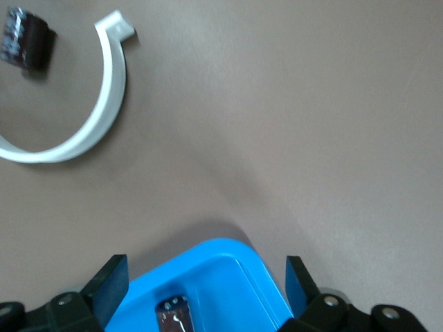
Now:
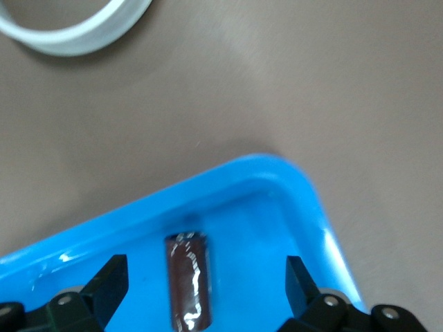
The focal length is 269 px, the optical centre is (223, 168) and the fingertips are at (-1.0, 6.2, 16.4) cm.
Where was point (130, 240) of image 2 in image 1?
[127, 309]
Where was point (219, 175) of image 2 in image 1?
[191, 257]
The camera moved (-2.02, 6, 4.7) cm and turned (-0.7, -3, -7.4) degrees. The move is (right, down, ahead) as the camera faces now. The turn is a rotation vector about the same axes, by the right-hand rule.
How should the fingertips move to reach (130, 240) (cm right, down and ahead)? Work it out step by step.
Match in image 1: (127, 309)
Lens distortion: small
Corrected for the turn = (127, 309) rotated by (0.7, 3, 7.4) degrees = (126, 290)
Disparity in y = 290 - 240 = 50 px
Pixels from centre = 290 - 168 = 122 px
Depth = (focal length * move down - pixels from centre * move ahead) / disparity = (269 * 6 - 122 * 4.7) / 50 = (1614 - 573.4) / 50 = 1040.6 / 50 = 20.8 cm
Right of the camera = (x - centre x) * depth / focal length = (130 - 223) * 20.8 / 269 = -7.2 cm
Down from the camera = (y - centre y) * depth / focal length = (240 - 168) * 20.8 / 269 = 5.6 cm
Offset = (right, down, depth) - fingertips = (-7.2, 5.6, 20.8) - (-1.0, 6.2, 16.4) = (-6.2, -0.6, 4.4) cm
Between the fingers? no
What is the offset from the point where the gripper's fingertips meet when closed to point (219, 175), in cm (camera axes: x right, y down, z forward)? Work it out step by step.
Match in image 1: (191, 257)
Lens distortion: small
Corrected for the turn = (191, 257) rotated by (0.7, 3, 7.4) degrees = (194, 249)
Disparity in y = 249 - 175 = 74 px
Pixels from centre = 249 - 168 = 81 px
Depth = (focal length * move down - pixels from centre * move ahead) / disparity = (269 * 6 - 81 * 4.7) / 74 = (1614 - 380.7) / 74 = 1233.3 / 74 = 16.7 cm
Right of the camera = (x - centre x) * depth / focal length = (219 - 223) * 16.7 / 269 = -0.2 cm
Down from the camera = (y - centre y) * depth / focal length = (175 - 168) * 16.7 / 269 = 0.4 cm
Offset = (right, down, depth) - fingertips = (-0.2, 0.4, 16.7) - (-1.0, 6.2, 16.4) = (0.8, -5.8, 0.3) cm
Between the fingers? no
